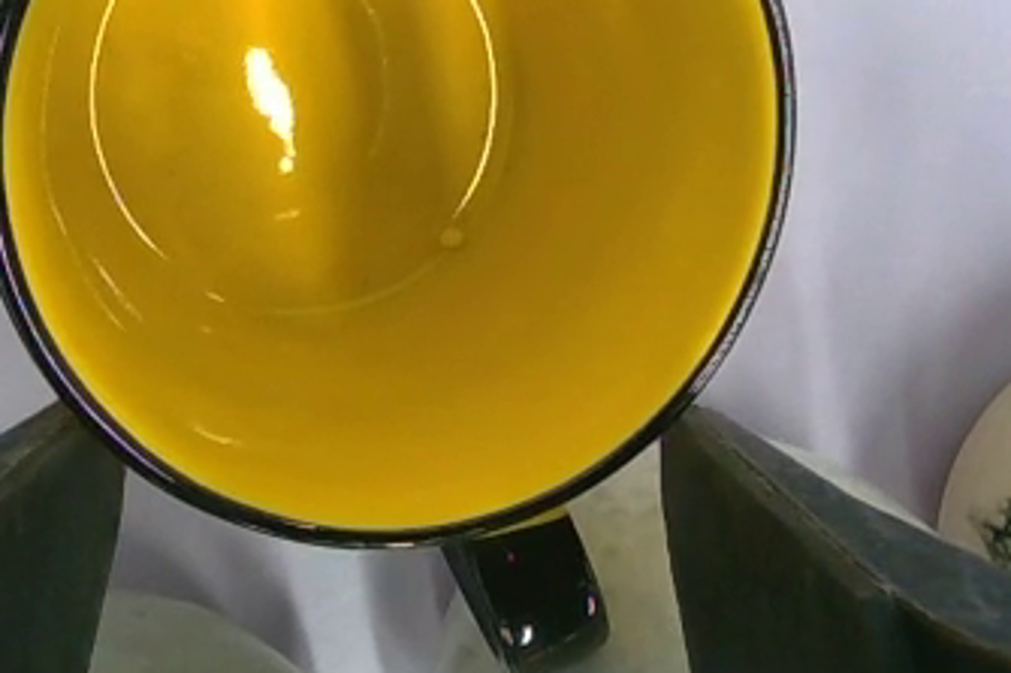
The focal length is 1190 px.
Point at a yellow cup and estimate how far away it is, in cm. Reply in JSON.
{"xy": [387, 101], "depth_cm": 19.3}
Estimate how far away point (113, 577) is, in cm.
21.5
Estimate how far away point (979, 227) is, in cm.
24.4
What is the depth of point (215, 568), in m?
0.22
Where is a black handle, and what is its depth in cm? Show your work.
Location: (529, 583)
Opposite edges: (479, 618), (592, 570)
Span in the image = sqrt((592 - 479)^2 + (618 - 570)^2) = 123 px
Physical span ≈ 1.6 cm
Distance from the camera = focal length * physical span / span in the image = 1190 * 1.6 / 123 = 15.5 cm
